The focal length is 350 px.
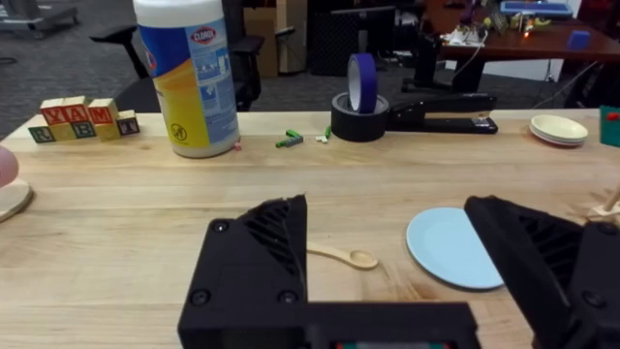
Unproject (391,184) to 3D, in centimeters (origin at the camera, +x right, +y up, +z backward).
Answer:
(11.6, -0.9, -48.5)

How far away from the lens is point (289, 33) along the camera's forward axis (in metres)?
3.028

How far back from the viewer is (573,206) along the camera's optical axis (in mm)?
445

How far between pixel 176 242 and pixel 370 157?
0.301 meters

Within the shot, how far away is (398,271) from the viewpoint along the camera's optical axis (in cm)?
36.5

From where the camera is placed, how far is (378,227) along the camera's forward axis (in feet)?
1.368

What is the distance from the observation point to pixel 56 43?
4375 millimetres

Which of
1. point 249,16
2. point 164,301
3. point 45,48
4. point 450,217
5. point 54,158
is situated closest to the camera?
point 164,301

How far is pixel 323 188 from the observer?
0.478 meters

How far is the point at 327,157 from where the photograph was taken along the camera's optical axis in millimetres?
540

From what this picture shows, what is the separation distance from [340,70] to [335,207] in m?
3.004

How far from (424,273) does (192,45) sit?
15.10 inches

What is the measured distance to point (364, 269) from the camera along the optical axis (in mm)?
366

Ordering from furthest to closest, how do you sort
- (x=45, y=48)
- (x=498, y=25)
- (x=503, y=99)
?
(x=45, y=48) > (x=503, y=99) > (x=498, y=25)

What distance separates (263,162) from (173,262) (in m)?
0.205

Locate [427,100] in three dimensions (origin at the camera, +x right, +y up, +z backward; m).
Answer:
(0.200, 0.129, -0.586)

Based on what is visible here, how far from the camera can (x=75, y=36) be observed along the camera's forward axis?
15.130ft

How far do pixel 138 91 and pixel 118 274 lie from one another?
140.2 centimetres

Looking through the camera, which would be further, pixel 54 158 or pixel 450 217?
pixel 54 158

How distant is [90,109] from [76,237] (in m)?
0.251

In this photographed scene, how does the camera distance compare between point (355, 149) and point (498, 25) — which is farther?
point (498, 25)

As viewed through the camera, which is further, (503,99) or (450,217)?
(503,99)

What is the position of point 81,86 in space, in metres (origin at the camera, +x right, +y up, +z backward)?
(-2.076, 0.840, -3.248)
